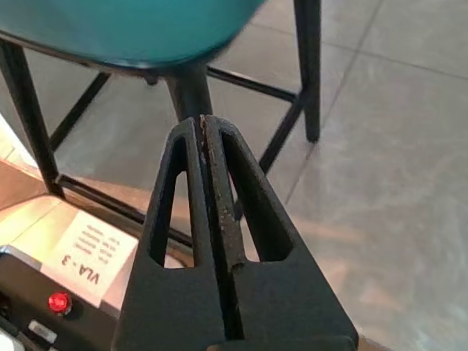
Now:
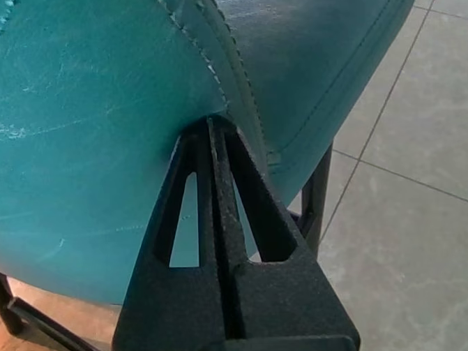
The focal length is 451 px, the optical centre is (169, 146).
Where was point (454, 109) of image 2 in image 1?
[444, 0]
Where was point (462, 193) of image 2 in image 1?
[450, 70]
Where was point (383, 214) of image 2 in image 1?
[379, 93]
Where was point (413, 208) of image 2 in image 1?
[406, 87]
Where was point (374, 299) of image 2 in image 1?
[373, 161]
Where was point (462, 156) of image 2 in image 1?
[451, 39]
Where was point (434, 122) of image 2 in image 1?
[425, 13]
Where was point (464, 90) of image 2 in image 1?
out of view
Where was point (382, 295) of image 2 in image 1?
[380, 157]
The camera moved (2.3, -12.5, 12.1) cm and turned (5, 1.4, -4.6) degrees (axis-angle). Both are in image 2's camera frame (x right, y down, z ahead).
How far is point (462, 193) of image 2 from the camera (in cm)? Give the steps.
In image 1: (450, 70)
Lens distortion: small
Corrected for the turn = (450, 70) rotated by (-5, -1.4, 4.6) degrees = (436, 132)
Disparity in y = 132 − 193 = -61 px
Pixels from centre = 132 − 146 = -14 px
Depth = (focal length × move down − pixels from centre × move ahead) / disparity = (451 × (-12.5) − (-14) × 12.1) / (-61) = (-5637.5 − (-169.4)) / (-61) = -5468.1 / (-61) = 89.6 cm
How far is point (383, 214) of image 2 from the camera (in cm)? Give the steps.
In image 1: (379, 93)
Lens distortion: small
Corrected for the turn = (379, 93) rotated by (-5, -1.4, 4.6) degrees = (367, 149)
Disparity in y = 149 − 214 = -65 px
Pixels from centre = 149 − 146 = 3 px
Depth = (focal length × move down − pixels from centre × move ahead) / disparity = (451 × (-12.5) − 3 × 12.1) / (-65) = (-5637.5 − 36.3) / (-65) = -5673.8 / (-65) = 87.3 cm
